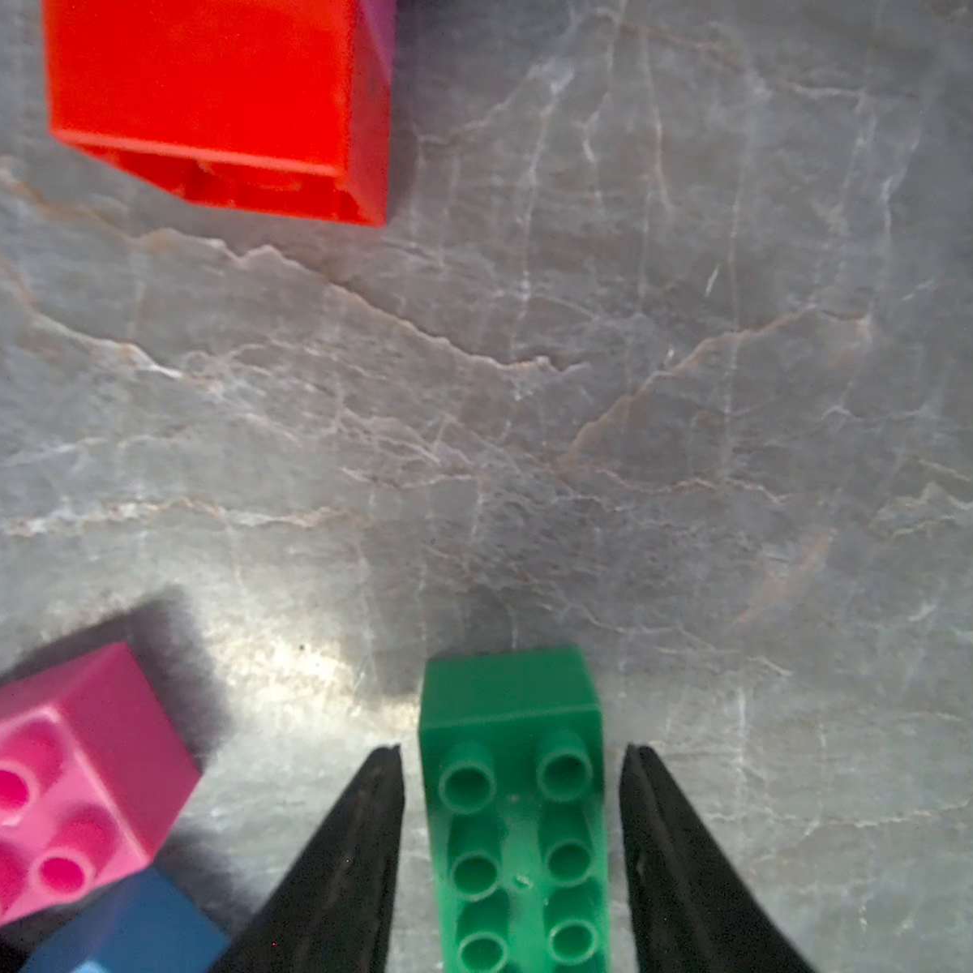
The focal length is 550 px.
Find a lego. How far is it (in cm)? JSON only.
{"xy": [512, 711], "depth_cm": 9.1}
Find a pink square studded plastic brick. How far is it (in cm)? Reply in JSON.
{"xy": [36, 795], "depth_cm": 8.4}
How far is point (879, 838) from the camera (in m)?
0.13
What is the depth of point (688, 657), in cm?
11.3
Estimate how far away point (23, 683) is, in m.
0.10
